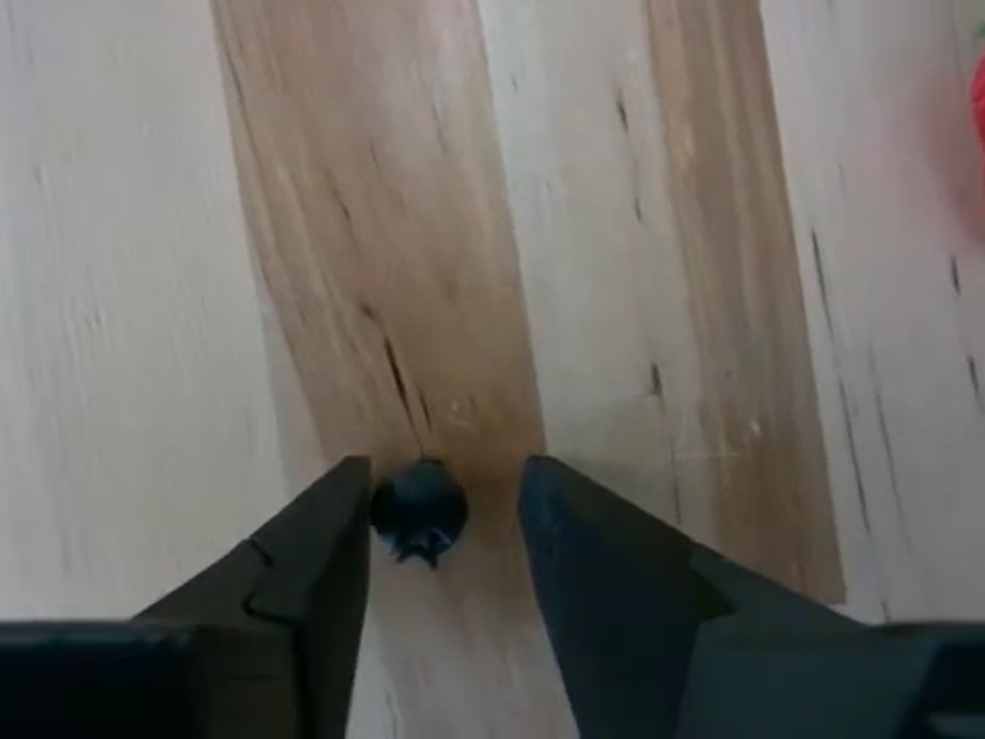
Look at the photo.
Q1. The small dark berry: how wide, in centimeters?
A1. 1.4 centimeters.

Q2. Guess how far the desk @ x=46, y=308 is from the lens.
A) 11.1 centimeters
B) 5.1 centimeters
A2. A

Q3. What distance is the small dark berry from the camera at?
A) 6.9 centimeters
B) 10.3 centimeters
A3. B

